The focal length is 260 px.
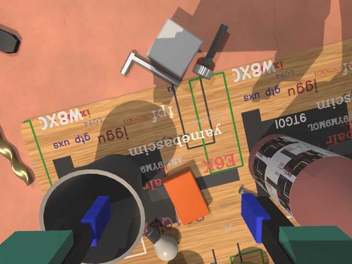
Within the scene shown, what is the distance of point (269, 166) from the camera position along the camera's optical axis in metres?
0.224

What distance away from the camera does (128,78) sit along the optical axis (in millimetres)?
260

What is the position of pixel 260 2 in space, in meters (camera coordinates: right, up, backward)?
(0.081, 0.124, -0.254)

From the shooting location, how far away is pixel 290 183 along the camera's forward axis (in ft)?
0.607

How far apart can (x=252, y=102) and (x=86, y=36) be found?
0.175 m

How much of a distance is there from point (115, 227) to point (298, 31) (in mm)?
252

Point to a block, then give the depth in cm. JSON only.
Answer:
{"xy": [185, 196], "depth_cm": 26.1}

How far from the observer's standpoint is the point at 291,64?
26.3 centimetres

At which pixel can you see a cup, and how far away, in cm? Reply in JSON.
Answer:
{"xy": [94, 185], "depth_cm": 26.9}

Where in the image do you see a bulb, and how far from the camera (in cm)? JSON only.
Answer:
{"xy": [162, 244], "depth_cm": 26.6}

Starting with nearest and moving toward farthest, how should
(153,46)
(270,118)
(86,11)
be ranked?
1. (153,46)
2. (86,11)
3. (270,118)

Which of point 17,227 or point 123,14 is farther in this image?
point 17,227

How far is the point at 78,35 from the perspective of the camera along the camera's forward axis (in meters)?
0.252

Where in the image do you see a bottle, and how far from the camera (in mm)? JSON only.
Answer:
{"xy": [305, 181], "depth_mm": 171}

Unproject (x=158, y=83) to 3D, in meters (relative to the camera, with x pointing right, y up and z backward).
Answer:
(-0.017, 0.048, -0.262)

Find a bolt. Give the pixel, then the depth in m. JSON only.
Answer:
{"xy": [243, 191], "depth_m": 0.274}

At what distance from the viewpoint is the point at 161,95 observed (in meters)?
0.263

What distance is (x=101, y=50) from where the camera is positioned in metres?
0.255

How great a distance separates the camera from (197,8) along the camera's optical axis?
253mm

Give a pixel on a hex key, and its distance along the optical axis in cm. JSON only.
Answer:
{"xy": [148, 67], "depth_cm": 25.2}

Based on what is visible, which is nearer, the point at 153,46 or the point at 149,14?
the point at 153,46

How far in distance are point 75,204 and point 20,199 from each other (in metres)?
0.089

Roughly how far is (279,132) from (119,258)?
7.57 inches
